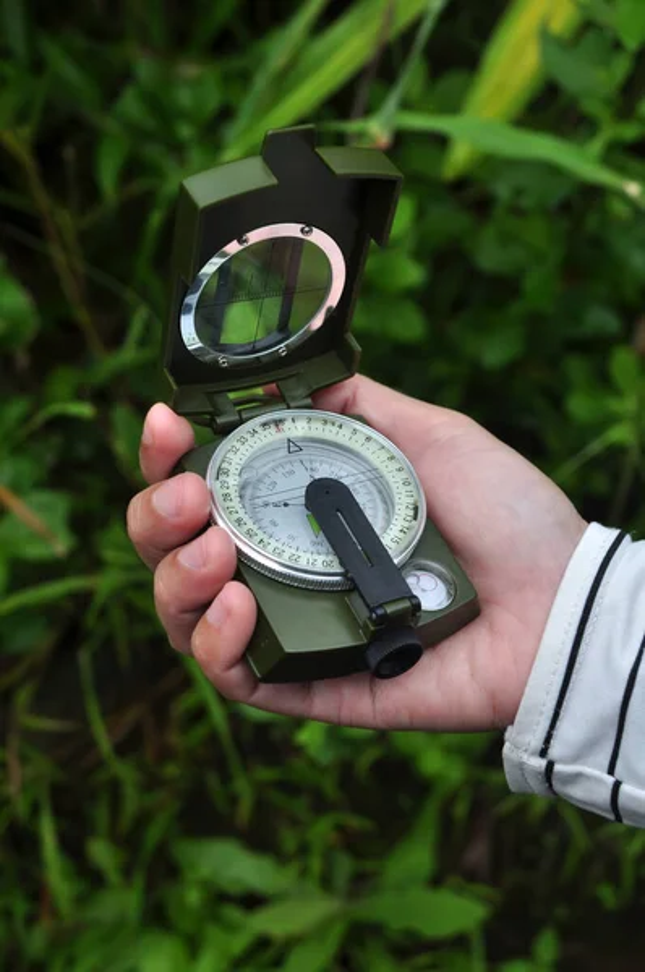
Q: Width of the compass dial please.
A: 53mm.
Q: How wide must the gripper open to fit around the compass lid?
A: 47mm.
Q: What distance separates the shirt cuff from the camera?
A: 375mm.
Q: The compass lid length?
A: 74mm.
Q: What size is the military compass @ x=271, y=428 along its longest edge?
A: 130mm.
